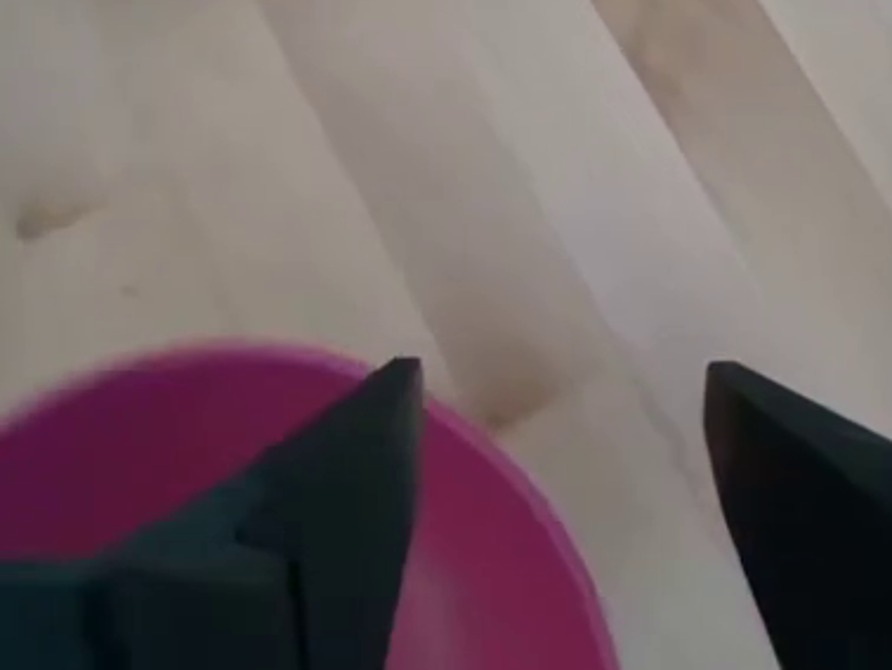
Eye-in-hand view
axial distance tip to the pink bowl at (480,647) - 60 mm
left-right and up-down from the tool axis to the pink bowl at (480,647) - 18 mm to the left, 112 mm down
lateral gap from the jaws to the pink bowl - 18 mm to the left
